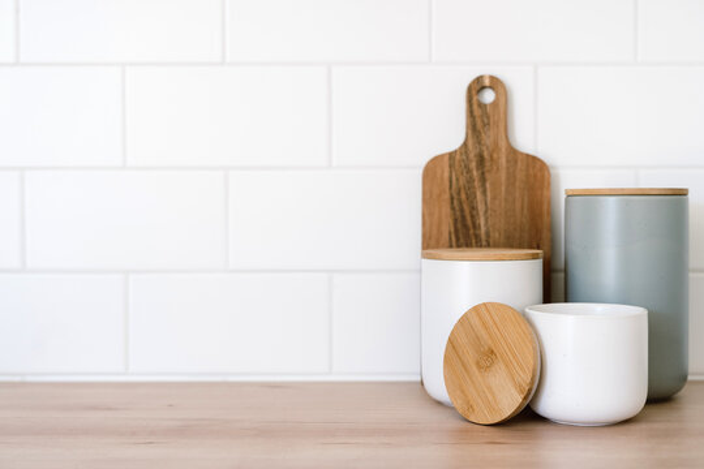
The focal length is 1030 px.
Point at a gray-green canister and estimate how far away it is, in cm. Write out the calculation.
Location: (635, 267)
Endpoints: (604, 189), (682, 384)
Size in pixels = √((682 − 604)² + (384 − 189)²) = 210 px
Physical size ≈ 17.8 cm
Distance from the camera = focal length × physical size / size in pixels = 1030 × 17.8 / 210 = 87.3 cm
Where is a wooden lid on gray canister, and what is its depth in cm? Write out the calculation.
Location: (627, 192)
Endpoints: (565, 192), (689, 190)
Size in pixels = √((689 − 565)² + (192 − 190)²) = 124 px
Physical size ≈ 10.4 cm
Distance from the camera = focal length × physical size / size in pixels = 1030 × 10.4 / 124 = 86.4 cm
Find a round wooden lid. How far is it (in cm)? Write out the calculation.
Location: (481, 254)
Endpoints: (423, 254), (541, 254)
Size in pixels = 541 − 423 = 118 px
Physical size ≈ 9.8 cm
Distance from the camera = focal length × physical size / size in pixels = 1030 × 9.8 / 118 = 85.5 cm
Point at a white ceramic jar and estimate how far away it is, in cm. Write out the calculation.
Location: (466, 292)
Endpoints: (421, 373), (514, 249)
Size in pixels = √((514 − 421)² + (373 − 249)²) = 155 px
Physical size ≈ 12.8 cm
Distance from the camera = focal length × physical size / size in pixels = 1030 × 12.8 / 155 = 85.1 cm
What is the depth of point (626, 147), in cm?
96.1
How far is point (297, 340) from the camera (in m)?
0.972
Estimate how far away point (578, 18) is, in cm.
95.8
